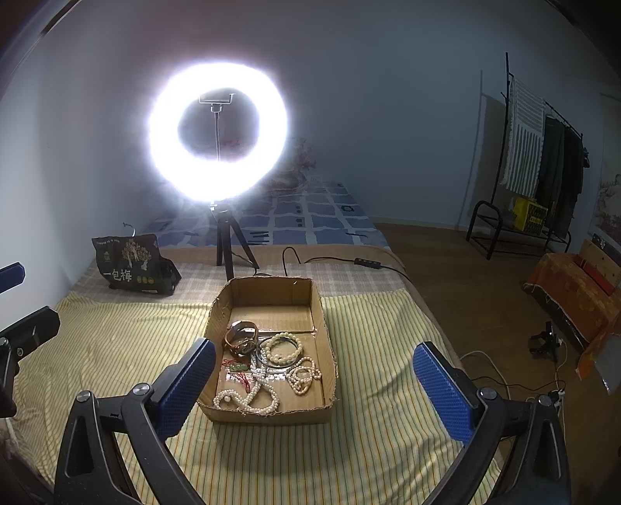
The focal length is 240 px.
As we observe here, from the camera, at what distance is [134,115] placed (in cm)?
62.8

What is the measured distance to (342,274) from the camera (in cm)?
58.8

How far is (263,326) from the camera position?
0.42 metres

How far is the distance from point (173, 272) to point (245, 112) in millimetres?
386

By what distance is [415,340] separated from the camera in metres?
0.40

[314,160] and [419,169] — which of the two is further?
[419,169]

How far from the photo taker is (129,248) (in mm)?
422

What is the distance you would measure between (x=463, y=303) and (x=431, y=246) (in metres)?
0.65

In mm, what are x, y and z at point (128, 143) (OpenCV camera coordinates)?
(-749, -515, 649)

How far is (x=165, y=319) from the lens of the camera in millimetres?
412

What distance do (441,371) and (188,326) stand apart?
17.35 inches

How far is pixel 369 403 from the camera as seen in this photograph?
299 mm

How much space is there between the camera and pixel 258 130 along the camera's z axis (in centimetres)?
38.7

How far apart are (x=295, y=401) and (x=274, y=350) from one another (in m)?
0.10

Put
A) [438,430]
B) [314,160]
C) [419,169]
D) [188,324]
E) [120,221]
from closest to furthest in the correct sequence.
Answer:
[438,430] → [188,324] → [120,221] → [314,160] → [419,169]

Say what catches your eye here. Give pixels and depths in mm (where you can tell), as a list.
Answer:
- black printed bag (131,264): 444 mm
- brown bangle (241,337)
- long pearl necklace (248,398)
- shallow cardboard box (317,306): 406 mm
- small tripod (219,131): 384 mm
- striped yellow bedspread (116,342): 340 mm

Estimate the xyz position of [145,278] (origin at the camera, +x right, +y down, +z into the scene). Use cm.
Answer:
(-38.1, 2.0, 45.0)

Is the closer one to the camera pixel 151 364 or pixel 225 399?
pixel 225 399
